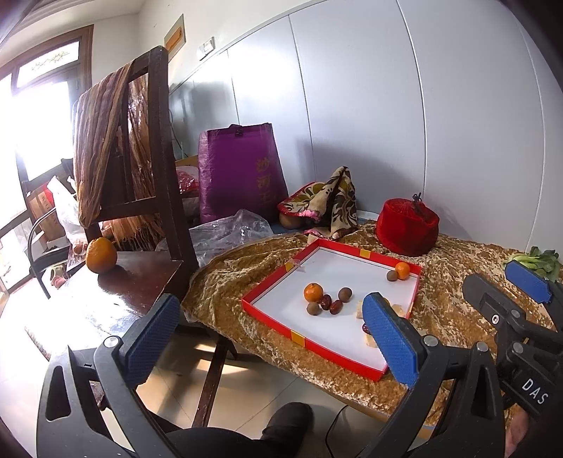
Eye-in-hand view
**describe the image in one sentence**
A robot's black grippers reach toward a cloth-covered table with a red-edged white tray of small round items, a purple bag and a red pouch, beside a dark wooden chair with a fringed scarf over it.

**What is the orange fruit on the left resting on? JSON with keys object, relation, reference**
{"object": "orange fruit", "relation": "on", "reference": "wooden chair seat"}

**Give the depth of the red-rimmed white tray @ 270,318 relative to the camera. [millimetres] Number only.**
317

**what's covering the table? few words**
a shiny brown-gold cloth

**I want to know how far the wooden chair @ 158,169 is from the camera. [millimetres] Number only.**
368

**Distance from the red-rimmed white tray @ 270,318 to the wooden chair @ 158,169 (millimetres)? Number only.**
339

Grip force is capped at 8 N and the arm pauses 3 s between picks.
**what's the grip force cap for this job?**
The grip force cap is 8 N.

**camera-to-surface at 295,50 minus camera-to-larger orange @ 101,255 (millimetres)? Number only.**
169

